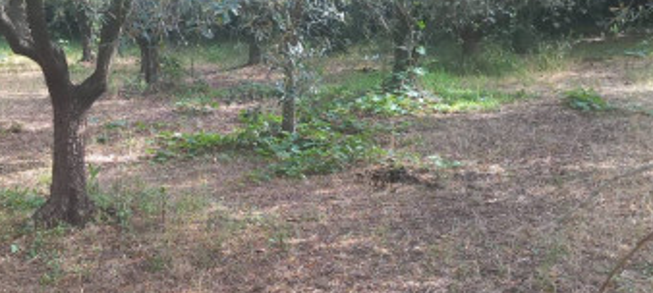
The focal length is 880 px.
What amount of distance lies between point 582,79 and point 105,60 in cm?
1105

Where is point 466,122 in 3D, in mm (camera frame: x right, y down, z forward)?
(1839, -324, 11897)

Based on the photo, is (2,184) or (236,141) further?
(236,141)

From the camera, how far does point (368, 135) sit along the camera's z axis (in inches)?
425

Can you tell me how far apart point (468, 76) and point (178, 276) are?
11.6m

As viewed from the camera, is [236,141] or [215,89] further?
[215,89]

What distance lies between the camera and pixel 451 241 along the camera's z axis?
685 centimetres

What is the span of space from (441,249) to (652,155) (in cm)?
378

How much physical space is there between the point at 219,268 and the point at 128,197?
2003 mm

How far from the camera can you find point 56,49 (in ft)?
22.7

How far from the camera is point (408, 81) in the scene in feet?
46.1

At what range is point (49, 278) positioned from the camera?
6.12 metres

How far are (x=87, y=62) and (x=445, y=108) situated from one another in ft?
32.9

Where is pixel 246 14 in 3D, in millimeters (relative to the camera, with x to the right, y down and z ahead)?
(-835, -1379, 9136)

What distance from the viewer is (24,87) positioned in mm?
16911

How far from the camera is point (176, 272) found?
6229 mm

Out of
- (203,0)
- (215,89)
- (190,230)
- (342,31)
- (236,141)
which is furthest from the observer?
(342,31)

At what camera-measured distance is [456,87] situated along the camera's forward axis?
1526cm

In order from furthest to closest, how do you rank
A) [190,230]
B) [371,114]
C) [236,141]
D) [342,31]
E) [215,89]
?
1. [342,31]
2. [215,89]
3. [371,114]
4. [236,141]
5. [190,230]

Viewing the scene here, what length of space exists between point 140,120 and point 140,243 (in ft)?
20.2

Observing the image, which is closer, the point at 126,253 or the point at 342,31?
the point at 126,253

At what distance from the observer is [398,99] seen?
524 inches

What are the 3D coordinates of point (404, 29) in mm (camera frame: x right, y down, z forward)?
(1329, -2003, 15242)
